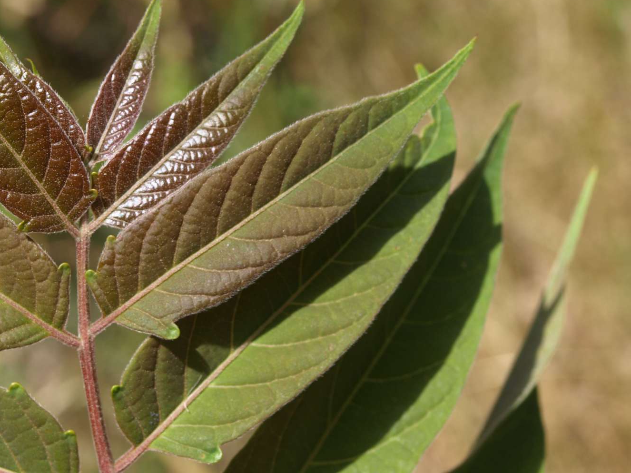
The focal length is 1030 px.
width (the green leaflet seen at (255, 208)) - 1.5 cm
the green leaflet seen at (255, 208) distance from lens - 13.8 cm
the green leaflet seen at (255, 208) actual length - 6.2 cm
